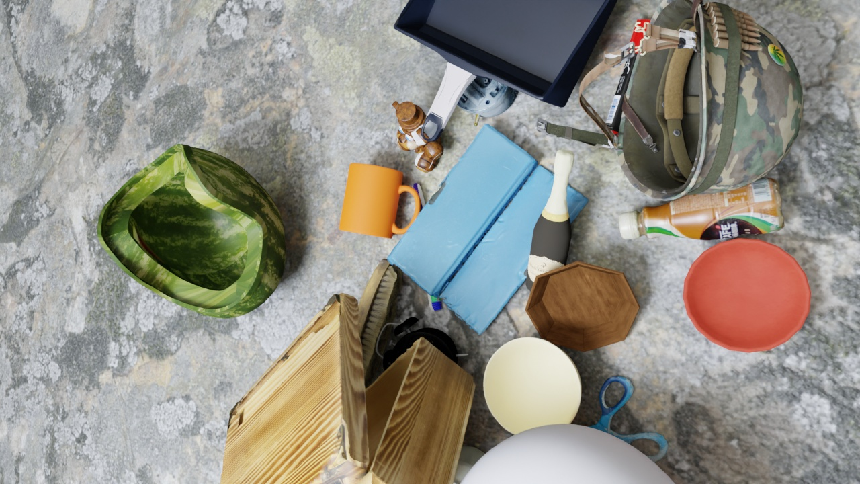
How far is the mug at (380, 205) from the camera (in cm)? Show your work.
Opposite edges: (344, 195), (420, 208)
Physical size across the line of sight: about 11.0 cm
Apparent size = sqrt((420 - 344)^2 + (208 - 195)^2) = 77 px
Focal length: about 620 px
Distance = focal length * physical size / apparent size = 620 * 11.0 / 77 = 88.6 cm
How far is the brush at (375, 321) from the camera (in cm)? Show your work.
Opposite edges: (388, 262), (364, 383)
Physical size across the line of sight: about 17.6 cm
Apparent size = sqrt((388 - 364)^2 + (383 - 262)^2) = 123 px
Distance = focal length * physical size / apparent size = 620 * 17.6 / 123 = 88.7 cm
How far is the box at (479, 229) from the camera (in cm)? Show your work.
Opposite edges: (530, 154), (427, 294)
Physical size across the line of sight: about 23.1 cm
Apparent size = sqrt((530 - 427)^2 + (294 - 154)^2) = 174 px
Distance = focal length * physical size / apparent size = 620 * 23.1 / 174 = 82.3 cm
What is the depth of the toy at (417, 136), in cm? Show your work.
Opposite edges: (394, 101), (434, 168)
Physical size across the line of sight: about 10.6 cm
Apparent size = sqrt((434 - 394)^2 + (168 - 101)^2) = 78 px
Distance = focal length * physical size / apparent size = 620 * 10.6 / 78 = 84.3 cm
